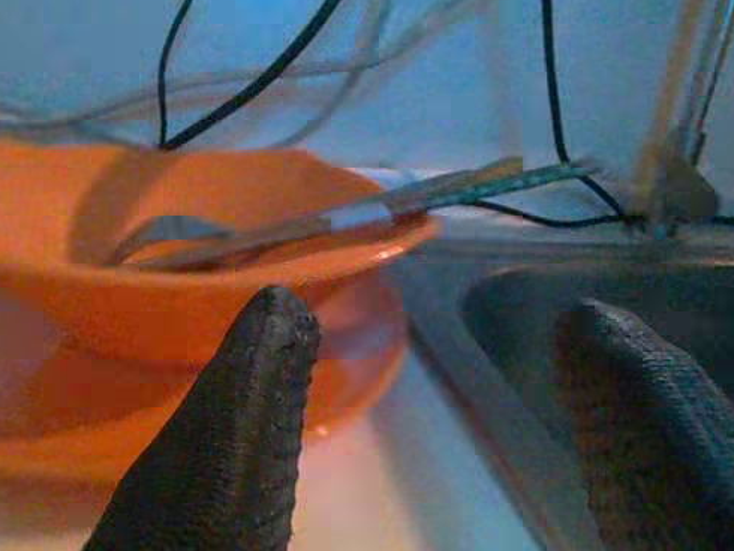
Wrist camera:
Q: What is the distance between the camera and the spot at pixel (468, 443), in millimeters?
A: 210mm.
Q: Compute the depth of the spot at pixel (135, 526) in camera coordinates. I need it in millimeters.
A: 60mm.
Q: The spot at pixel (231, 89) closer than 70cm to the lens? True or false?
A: True.
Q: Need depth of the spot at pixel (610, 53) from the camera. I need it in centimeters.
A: 45.5cm.
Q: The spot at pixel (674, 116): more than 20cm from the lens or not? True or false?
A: True.
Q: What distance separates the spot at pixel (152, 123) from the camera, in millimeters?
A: 391mm.
